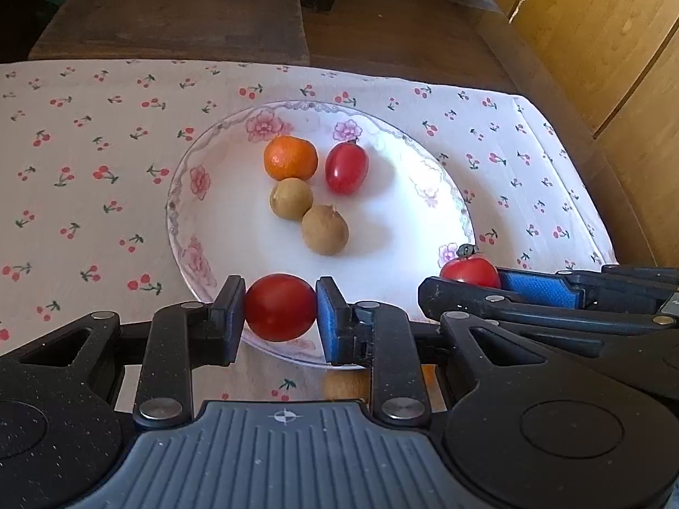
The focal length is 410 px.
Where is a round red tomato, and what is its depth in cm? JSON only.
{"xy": [280, 307], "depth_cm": 13.5}
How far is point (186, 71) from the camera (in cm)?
33.1
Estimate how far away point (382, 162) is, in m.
0.285
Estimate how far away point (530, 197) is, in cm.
30.9
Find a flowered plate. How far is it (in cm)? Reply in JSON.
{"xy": [198, 184], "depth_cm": 24.1}
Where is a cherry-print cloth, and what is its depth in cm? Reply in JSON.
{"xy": [28, 173], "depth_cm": 24.6}
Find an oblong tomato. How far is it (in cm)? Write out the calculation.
Location: (346, 168)
Edge pixels: (346, 141), (346, 195)
Size in the image = 195 - 141 = 54 px
Real size ≈ 3.5 cm
Distance = focal length × real size / size in the image = 410 × 3.5 / 54 = 26.6 cm
